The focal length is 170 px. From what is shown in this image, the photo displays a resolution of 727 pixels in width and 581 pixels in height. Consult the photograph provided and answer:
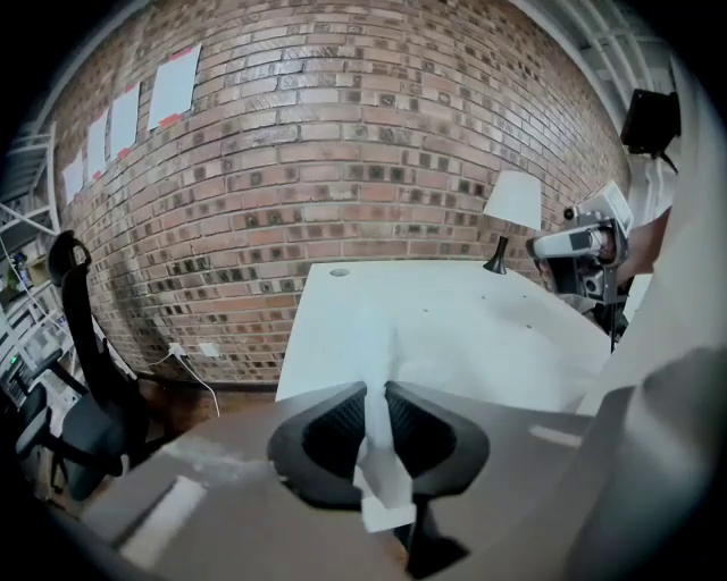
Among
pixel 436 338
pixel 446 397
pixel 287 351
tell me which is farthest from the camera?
pixel 436 338

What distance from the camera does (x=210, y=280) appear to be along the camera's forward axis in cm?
52.3

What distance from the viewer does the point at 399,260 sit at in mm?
630

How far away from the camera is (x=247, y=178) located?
1.303 feet

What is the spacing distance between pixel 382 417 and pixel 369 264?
1.640 feet

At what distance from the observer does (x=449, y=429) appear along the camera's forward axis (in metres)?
0.055

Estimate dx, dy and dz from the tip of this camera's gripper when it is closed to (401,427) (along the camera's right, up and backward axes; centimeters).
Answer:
(1.3, -2.7, 2.0)

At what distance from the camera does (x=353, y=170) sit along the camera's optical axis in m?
0.451

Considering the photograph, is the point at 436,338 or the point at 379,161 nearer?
the point at 436,338

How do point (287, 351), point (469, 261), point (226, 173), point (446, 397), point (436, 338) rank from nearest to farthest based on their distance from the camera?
point (446, 397) < point (287, 351) < point (436, 338) < point (226, 173) < point (469, 261)

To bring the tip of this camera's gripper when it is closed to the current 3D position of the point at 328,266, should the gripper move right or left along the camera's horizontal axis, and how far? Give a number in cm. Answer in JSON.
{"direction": "left", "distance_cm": 13.7}

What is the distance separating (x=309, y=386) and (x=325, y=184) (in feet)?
1.731

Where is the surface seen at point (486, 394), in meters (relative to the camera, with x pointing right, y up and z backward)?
(0.156, -0.129, -0.181)

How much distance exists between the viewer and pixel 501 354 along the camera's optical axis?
0.780 feet

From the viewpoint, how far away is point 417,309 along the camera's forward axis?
1.153ft

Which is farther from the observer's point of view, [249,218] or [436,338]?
[249,218]

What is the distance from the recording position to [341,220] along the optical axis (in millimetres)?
523

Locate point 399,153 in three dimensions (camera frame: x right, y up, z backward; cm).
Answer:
(9.7, 44.8, -44.1)

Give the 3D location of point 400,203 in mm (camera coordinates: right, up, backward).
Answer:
(107, 310, -525)

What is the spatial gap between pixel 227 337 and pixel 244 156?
742 millimetres

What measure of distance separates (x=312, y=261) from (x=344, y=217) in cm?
18.6

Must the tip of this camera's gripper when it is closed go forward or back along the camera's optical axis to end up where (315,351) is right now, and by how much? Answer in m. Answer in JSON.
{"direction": "forward", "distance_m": 0.138}

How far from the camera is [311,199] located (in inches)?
18.59

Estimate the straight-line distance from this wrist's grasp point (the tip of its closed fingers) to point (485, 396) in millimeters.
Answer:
178

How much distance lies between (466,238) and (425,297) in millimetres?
430

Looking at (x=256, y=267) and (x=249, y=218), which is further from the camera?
(x=256, y=267)

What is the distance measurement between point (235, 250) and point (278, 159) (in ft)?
1.080
